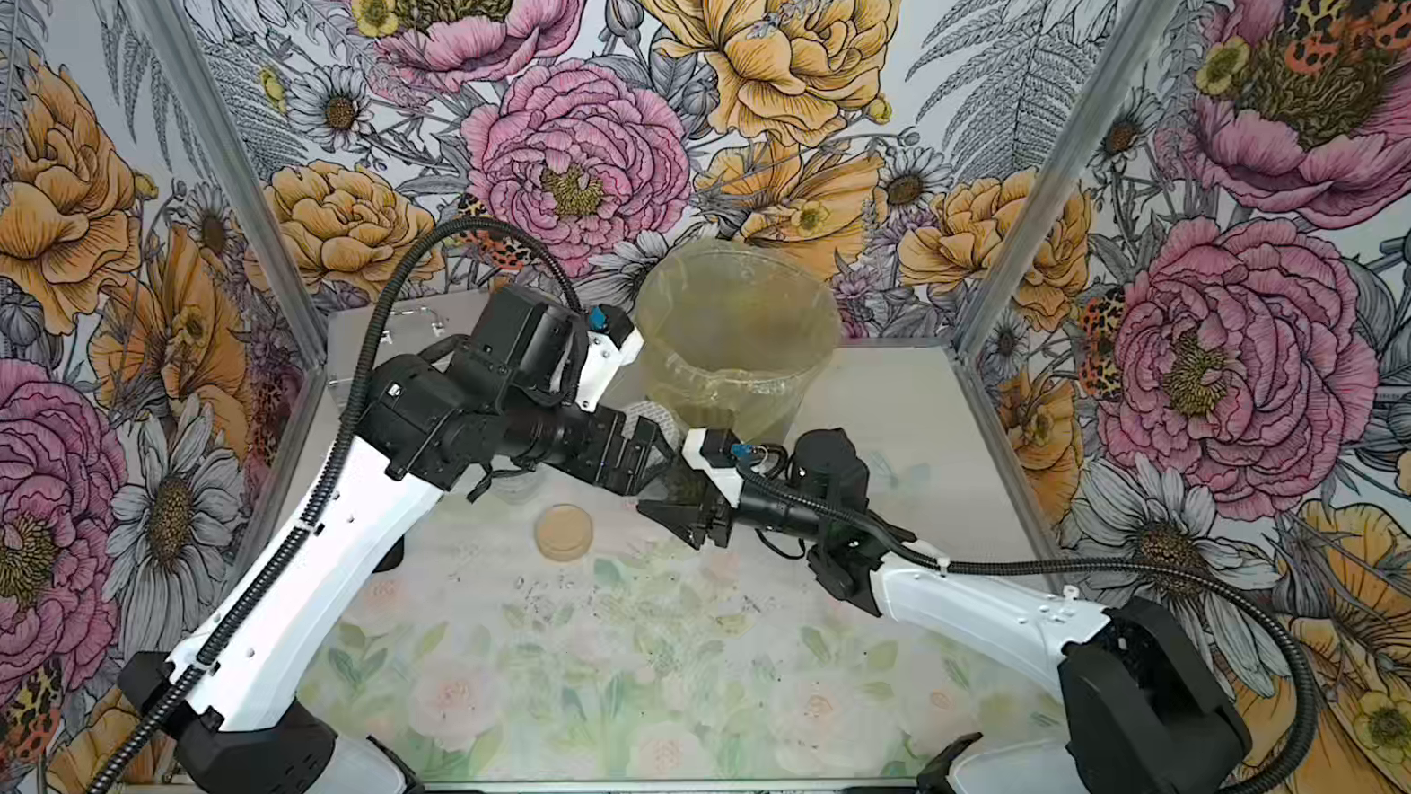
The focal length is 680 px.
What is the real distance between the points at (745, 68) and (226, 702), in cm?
89.7
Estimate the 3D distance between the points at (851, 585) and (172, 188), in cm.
93.7
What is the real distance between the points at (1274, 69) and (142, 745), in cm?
111.7
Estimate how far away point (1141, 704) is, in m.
0.436
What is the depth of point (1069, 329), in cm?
100.7
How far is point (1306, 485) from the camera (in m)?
0.668
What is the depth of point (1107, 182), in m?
0.930
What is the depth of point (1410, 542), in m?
0.581
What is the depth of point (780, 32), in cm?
87.6
